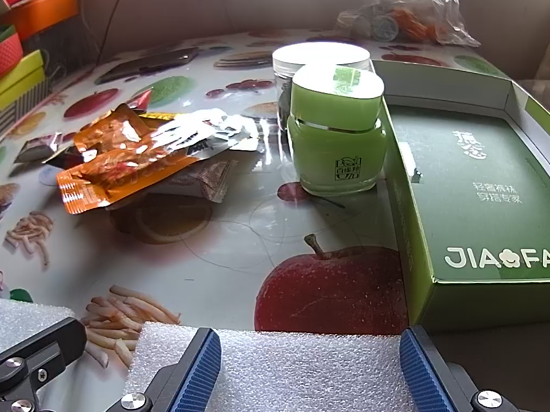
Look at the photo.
Planning a pinch grasp on the green jar: how wide is it?
Answer: 49 mm.
The green jar is how far from the camera?
Answer: 157 mm.
I want the one farther from the camera, the green box at pixel (513, 226) or the white lid at pixel (288, 59).
Answer: The white lid.
